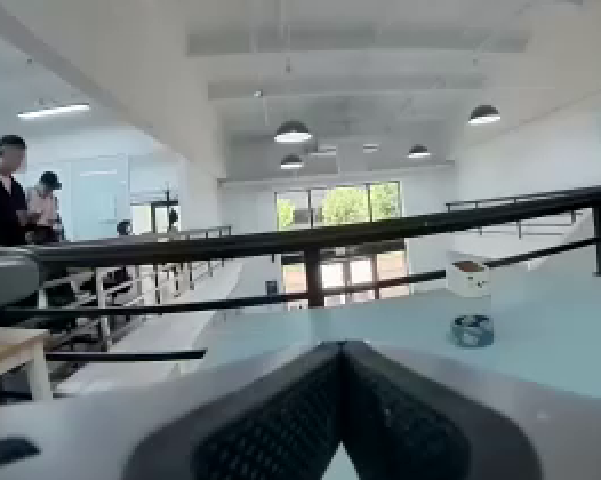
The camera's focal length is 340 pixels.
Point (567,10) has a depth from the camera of 3457 mm.
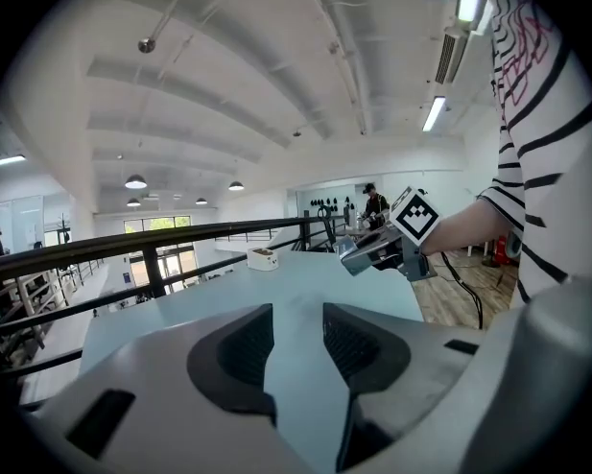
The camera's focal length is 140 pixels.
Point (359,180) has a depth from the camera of 4597 mm.
